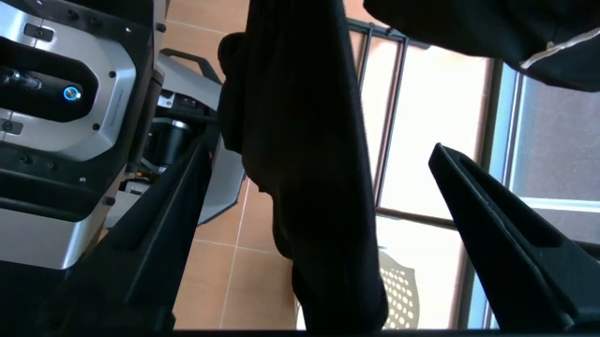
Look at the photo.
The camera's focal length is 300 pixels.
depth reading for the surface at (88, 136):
32 cm
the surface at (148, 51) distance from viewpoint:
36 cm
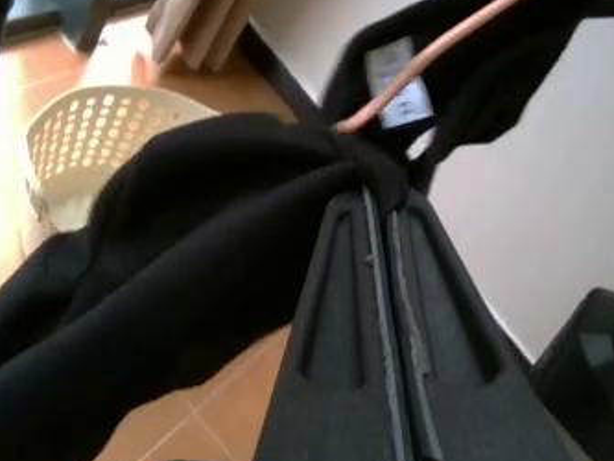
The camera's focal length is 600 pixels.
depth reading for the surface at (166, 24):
151 cm
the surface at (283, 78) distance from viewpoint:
183 cm
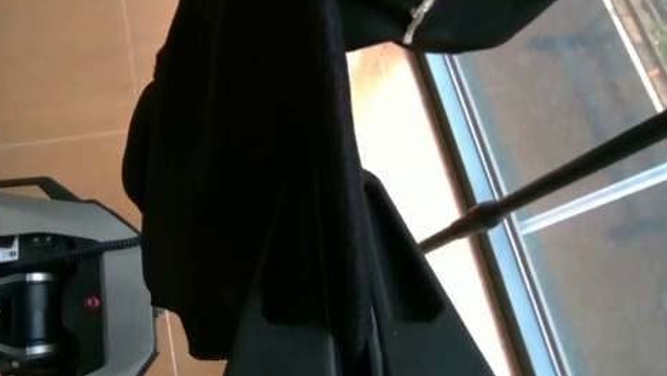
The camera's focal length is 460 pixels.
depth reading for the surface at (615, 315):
126 cm
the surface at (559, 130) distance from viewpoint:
128 cm
